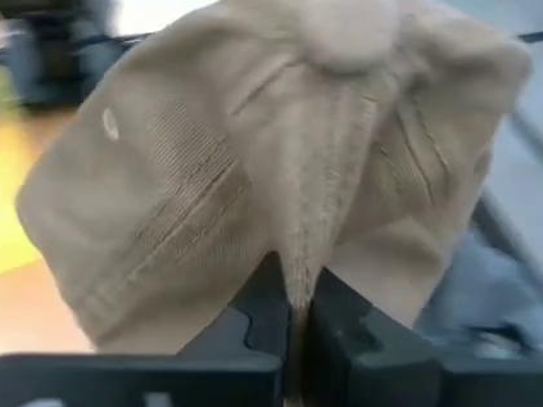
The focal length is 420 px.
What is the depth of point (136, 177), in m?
0.125
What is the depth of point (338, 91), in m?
0.099
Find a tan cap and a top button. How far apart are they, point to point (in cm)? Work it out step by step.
Tan cap: at (274, 161), depth: about 10.1 cm
Top button: at (351, 12), depth: about 10.1 cm
Offset across the image: about 4.1 cm
Depth offset = 10.1 - 10.1 = 0.0 cm
Total distance = sqrt(offset across the image^2 + depth offset^2) = sqrt(4.1^2 + 0.0^2) = 4.1 cm
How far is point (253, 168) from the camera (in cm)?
10.7
